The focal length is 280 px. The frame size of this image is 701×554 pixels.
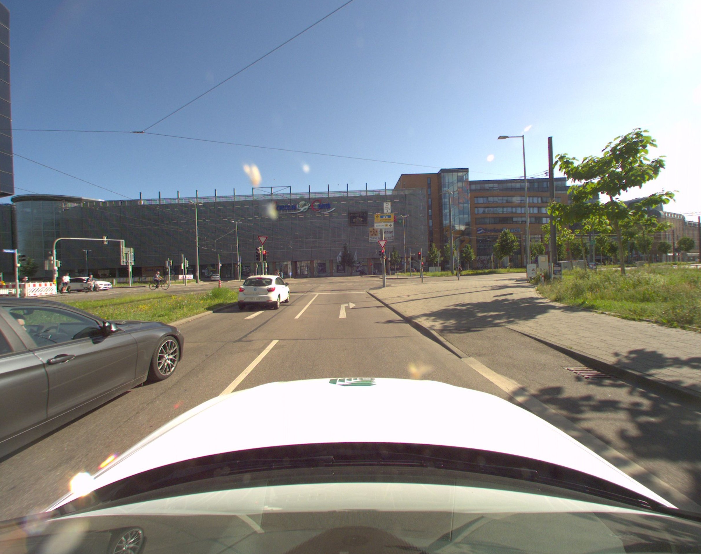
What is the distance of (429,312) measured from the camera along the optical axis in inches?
375

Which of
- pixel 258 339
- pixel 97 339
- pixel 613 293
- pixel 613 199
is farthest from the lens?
pixel 613 199

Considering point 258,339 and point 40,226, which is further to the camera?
point 40,226

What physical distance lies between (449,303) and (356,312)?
368 cm

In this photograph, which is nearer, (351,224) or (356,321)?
(356,321)

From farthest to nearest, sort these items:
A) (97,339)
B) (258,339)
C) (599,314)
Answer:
(599,314)
(258,339)
(97,339)

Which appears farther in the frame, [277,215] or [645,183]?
[277,215]

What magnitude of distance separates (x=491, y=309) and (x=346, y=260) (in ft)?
199

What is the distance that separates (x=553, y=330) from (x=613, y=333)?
0.99 meters

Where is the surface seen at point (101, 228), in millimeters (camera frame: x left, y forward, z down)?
(69842, 77902, -13335)

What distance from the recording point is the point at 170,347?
13.9 feet

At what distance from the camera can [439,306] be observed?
1056 centimetres

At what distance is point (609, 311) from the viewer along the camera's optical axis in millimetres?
7578

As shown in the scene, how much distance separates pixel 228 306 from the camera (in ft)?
40.9

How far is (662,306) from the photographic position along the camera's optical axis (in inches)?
272

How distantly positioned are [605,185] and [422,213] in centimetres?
6796

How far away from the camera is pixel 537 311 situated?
8.45 metres

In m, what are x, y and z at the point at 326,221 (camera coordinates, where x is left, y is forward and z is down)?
(6.92, 78.26, -15.33)

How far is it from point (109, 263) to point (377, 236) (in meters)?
75.4

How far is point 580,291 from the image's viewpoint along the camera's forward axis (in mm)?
10329

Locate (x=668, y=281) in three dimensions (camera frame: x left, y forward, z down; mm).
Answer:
(-10979, 9891, 162)

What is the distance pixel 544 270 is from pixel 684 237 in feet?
225

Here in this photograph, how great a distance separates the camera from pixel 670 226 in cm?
2701
